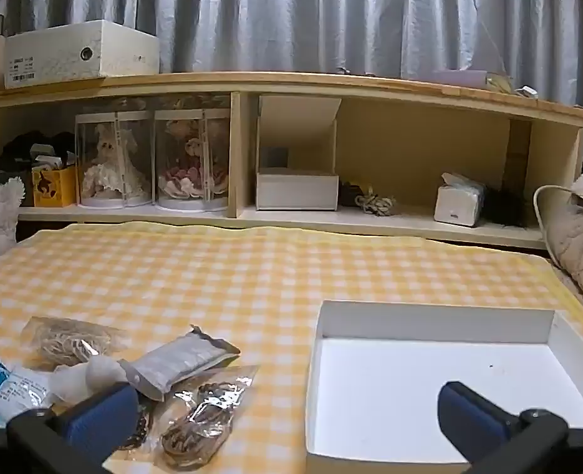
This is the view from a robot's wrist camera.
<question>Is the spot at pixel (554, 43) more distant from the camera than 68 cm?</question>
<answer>Yes.</answer>
